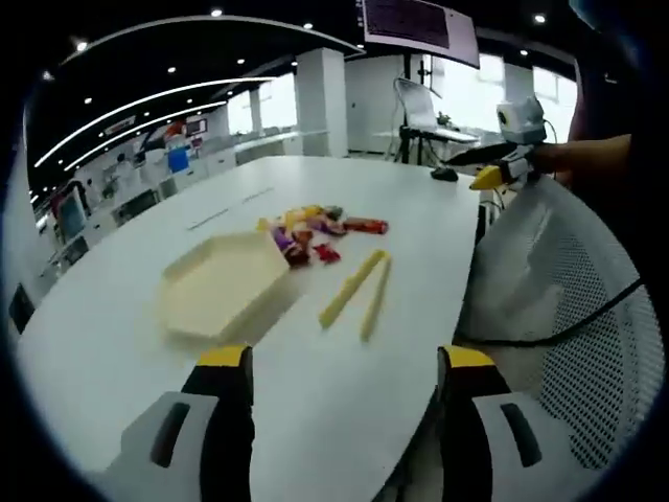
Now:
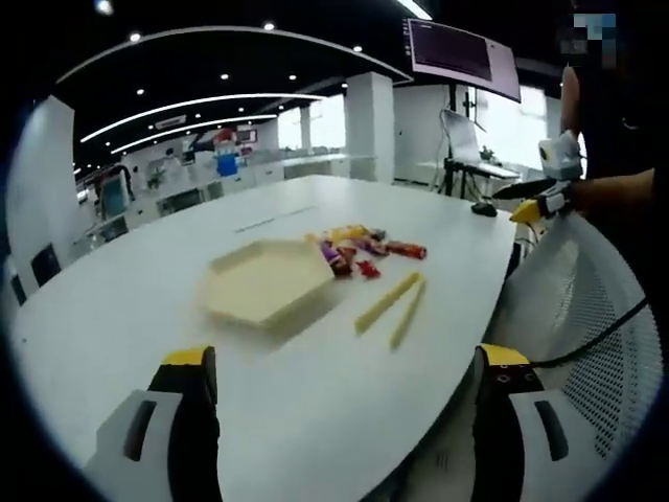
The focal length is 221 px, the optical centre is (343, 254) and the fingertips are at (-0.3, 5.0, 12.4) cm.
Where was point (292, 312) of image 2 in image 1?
[248, 317]
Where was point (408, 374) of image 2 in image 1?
[385, 368]
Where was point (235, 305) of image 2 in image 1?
[192, 317]
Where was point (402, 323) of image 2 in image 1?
[371, 310]
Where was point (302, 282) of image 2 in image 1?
[257, 280]
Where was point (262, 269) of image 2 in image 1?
[217, 270]
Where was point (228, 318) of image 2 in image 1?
[186, 333]
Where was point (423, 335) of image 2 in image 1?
[395, 320]
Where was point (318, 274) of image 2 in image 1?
[272, 268]
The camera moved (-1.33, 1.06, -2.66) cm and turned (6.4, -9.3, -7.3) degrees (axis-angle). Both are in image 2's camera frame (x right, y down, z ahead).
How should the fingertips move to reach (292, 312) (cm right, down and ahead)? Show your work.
Same point in image 1: (248, 317)
Lens distortion: too large to triangulate
Depth by eye ≈ 26.2 cm
Right of the camera ≈ -6.4 cm
Down from the camera ≈ 7.2 cm
From the fingertips = (right, down, depth) - fingertips = (-6.4, 7.2, 26.2) - (-0.3, 5.0, 12.4) = (-6.1, 2.2, 13.8) cm
Would the fingertips close on that exact spot? no
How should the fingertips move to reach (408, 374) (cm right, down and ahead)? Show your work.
Same point in image 1: (385, 368)
Lens distortion: too large to triangulate
Depth by eye ≈ 18.5 cm
Right of the camera ≈ 6.2 cm
Down from the camera ≈ 11.7 cm
From the fingertips = (right, down, depth) - fingertips = (6.2, 11.7, 18.5) - (-0.3, 5.0, 12.4) = (6.5, 6.7, 6.1) cm
Would the fingertips close on that exact spot? no
